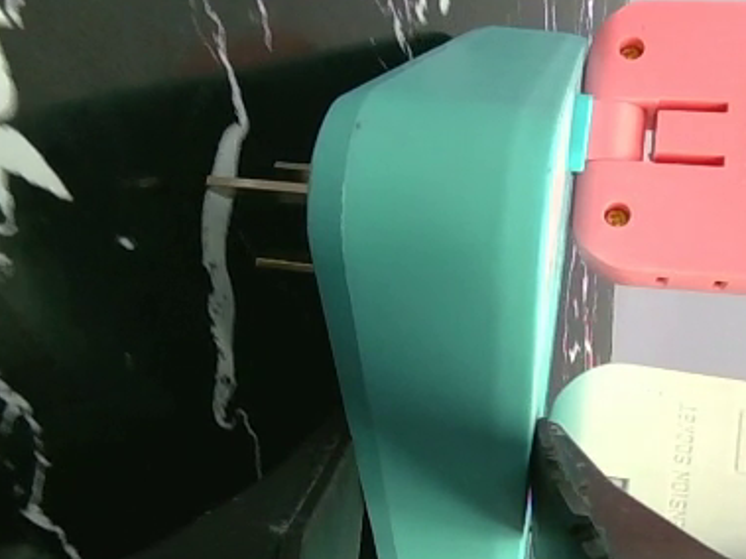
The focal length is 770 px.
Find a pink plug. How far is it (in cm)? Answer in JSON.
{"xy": [705, 189], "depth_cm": 17.0}
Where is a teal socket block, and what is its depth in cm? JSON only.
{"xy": [443, 164], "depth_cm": 9.7}
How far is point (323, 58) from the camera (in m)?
0.144
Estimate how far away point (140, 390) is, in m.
0.107
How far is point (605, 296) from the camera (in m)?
0.420
